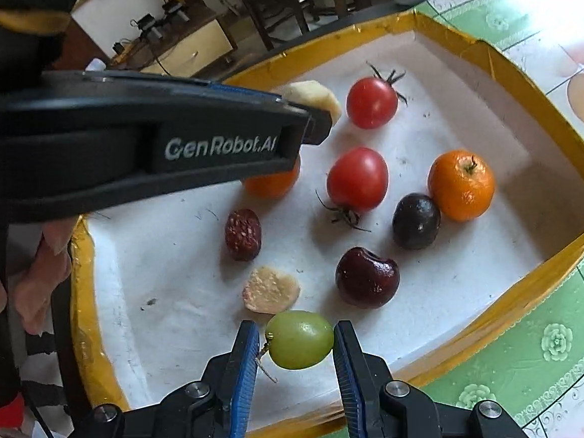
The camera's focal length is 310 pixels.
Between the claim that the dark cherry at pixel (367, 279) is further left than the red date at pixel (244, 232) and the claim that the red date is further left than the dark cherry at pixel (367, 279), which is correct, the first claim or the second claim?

the second claim

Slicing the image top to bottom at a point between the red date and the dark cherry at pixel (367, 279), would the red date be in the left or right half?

left

